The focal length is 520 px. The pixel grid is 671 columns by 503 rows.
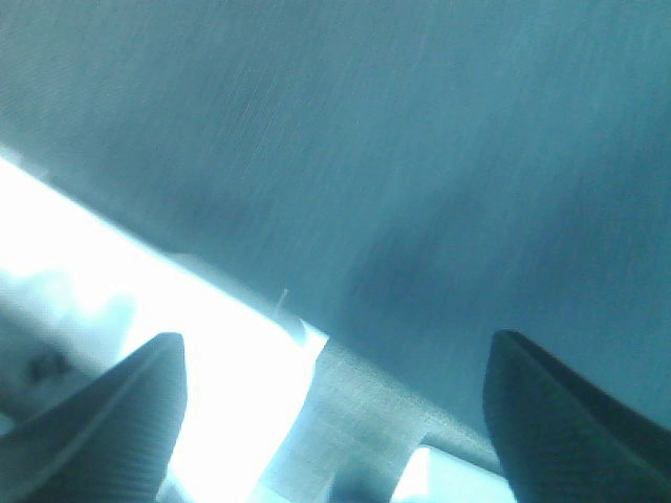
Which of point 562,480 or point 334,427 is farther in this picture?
point 334,427

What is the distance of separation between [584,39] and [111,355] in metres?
0.227

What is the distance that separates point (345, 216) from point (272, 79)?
6.0 centimetres

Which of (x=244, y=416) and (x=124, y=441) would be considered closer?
(x=124, y=441)

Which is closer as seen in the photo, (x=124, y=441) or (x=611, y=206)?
(x=124, y=441)

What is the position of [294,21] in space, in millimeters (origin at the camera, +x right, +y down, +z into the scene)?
(-15, -79, 195)

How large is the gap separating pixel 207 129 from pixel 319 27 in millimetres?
58

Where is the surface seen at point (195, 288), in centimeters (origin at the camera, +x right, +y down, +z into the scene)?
(-5.9, 2.4, 22.3)

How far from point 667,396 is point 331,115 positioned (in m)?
0.171

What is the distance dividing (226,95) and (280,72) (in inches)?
0.91

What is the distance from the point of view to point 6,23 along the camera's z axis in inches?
8.31

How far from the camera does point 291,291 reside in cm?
21.8

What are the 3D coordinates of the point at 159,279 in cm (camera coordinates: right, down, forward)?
(-7.5, 2.0, 22.4)

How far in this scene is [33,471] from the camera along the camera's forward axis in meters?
0.068

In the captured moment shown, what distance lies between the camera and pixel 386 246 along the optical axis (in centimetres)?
20.9

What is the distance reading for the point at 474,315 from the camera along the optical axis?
0.690ft

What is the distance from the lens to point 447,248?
0.206 metres

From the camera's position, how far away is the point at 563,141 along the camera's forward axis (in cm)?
19.3

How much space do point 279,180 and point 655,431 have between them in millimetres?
156

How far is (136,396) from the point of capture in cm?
9.5

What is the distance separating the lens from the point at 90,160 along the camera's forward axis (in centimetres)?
21.7
